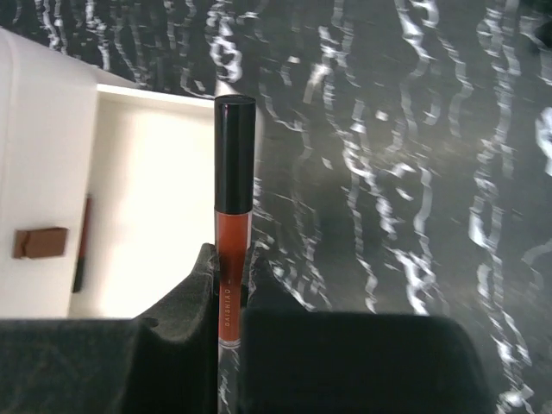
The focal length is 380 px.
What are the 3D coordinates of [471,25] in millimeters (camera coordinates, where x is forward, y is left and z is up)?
(299, -152, 142)

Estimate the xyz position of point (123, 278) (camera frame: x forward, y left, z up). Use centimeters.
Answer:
(38.4, 16.1, -7.5)

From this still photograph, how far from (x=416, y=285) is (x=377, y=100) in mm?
159

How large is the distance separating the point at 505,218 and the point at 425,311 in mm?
99

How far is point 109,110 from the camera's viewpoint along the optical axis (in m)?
0.37

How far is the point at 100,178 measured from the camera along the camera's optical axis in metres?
0.38

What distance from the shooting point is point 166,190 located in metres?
0.36

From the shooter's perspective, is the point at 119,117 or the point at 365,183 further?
the point at 119,117

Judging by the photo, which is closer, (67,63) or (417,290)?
(67,63)

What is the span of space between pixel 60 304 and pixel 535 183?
1.276ft

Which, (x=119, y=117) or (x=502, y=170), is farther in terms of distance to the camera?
(x=119, y=117)

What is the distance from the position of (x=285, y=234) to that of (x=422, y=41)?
196 mm

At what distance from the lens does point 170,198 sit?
36.4 cm

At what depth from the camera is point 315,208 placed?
336mm

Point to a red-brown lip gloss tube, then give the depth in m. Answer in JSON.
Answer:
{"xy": [234, 185], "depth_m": 0.127}

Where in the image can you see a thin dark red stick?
[81, 246]

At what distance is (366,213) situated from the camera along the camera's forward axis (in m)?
0.33

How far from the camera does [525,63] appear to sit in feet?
0.96

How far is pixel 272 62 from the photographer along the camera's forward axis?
1.097 ft
